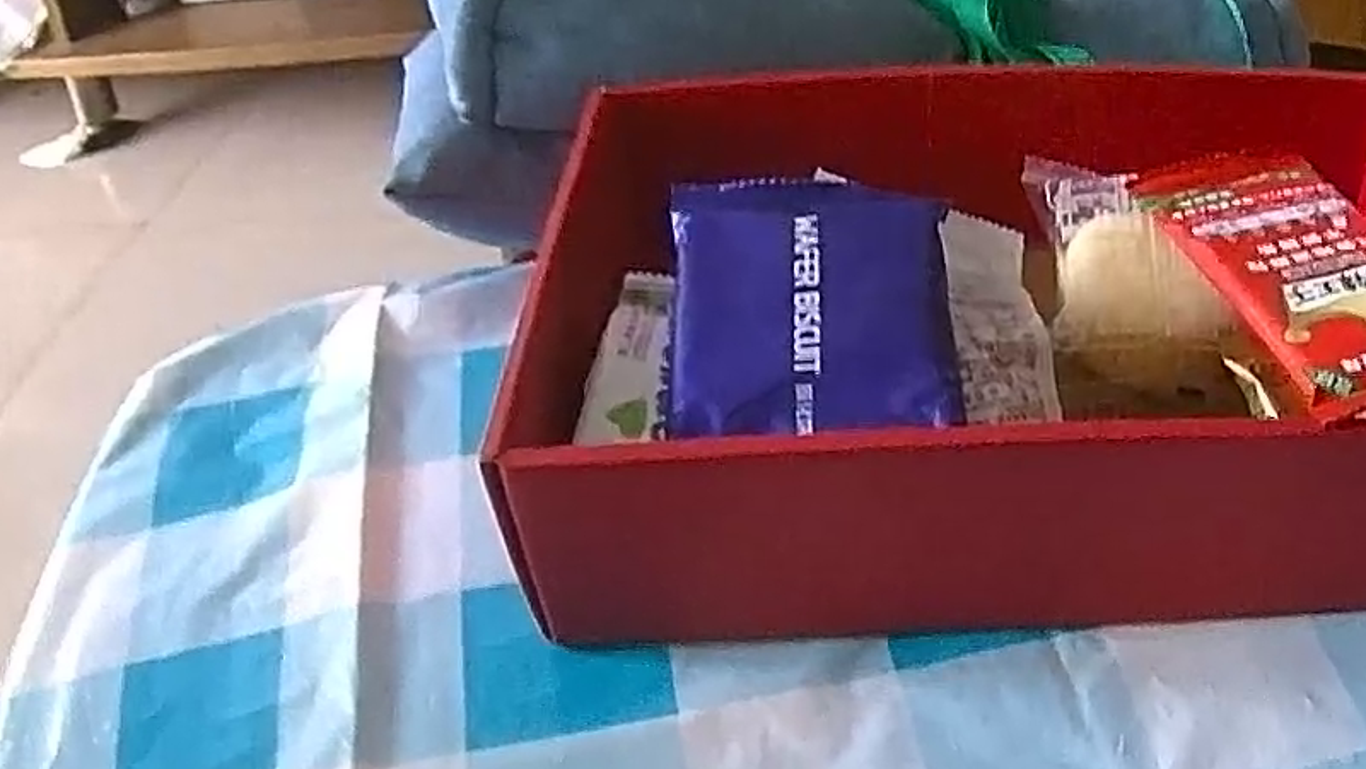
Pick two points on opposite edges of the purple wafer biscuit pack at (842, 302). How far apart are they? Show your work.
Real size ≈ 7.3 cm
Endpoints: (669, 314), (948, 296)
Apparent size = √((948 - 669)² + (314 - 296)²) = 280 px
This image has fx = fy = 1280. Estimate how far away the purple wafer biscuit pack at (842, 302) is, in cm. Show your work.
Distance from the camera = focal length · real size / apparent size = 1280 · 7.3 / 280 = 33.4 cm
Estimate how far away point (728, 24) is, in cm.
42.7
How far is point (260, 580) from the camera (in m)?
0.355
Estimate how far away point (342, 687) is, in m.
0.327
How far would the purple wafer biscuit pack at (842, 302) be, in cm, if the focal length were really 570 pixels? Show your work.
Distance from the camera = focal length · real size / apparent size = 570 · 7.3 / 280 = 14.9 cm
